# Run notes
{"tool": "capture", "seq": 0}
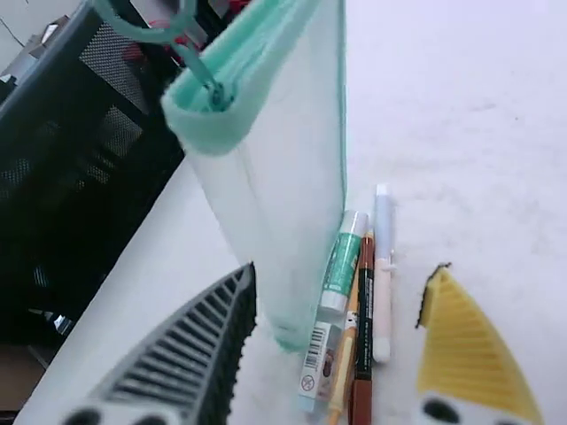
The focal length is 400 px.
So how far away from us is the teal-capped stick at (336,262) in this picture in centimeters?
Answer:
29.5
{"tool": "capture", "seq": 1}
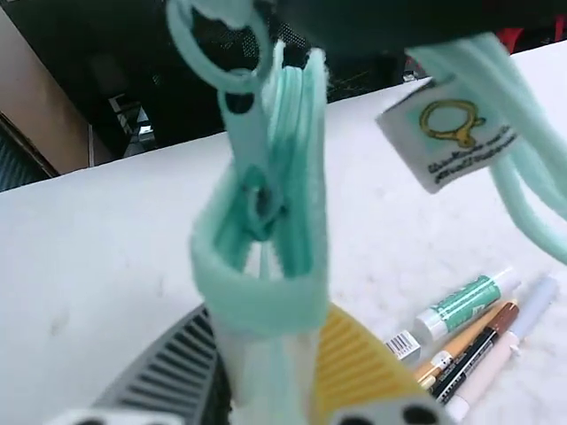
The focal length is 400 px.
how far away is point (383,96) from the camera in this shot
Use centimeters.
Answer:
48.3
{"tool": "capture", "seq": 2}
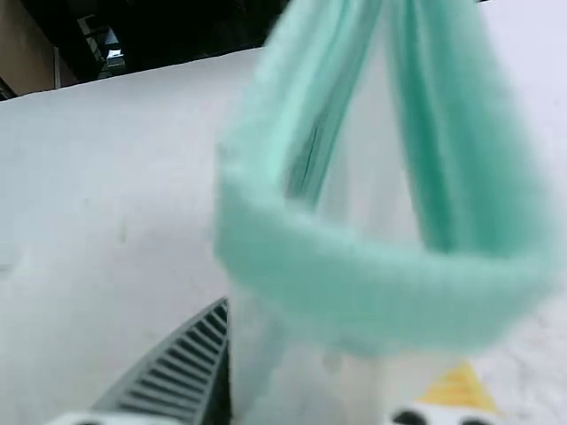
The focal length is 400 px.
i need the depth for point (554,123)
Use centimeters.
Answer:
32.5
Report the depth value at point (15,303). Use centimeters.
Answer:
26.0
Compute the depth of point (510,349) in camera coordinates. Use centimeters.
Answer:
22.5
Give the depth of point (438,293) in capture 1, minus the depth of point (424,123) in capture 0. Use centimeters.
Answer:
-6.7
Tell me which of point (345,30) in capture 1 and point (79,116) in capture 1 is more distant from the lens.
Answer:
point (79,116) in capture 1
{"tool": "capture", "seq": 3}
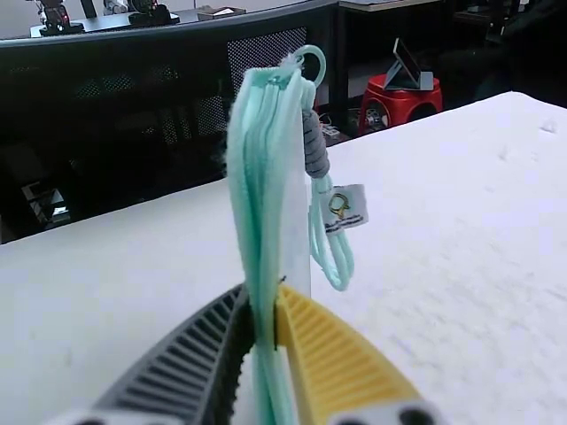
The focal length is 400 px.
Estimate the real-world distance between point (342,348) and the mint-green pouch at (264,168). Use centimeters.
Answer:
5.6
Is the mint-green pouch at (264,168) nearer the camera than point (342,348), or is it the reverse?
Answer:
point (342,348)
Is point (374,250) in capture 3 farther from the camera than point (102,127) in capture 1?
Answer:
No.
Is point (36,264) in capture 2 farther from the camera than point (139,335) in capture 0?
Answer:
No.
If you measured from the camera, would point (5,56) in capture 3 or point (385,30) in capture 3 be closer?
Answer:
point (5,56) in capture 3
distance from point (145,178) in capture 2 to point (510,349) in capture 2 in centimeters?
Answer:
27.5
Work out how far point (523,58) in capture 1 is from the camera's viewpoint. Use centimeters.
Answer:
49.6
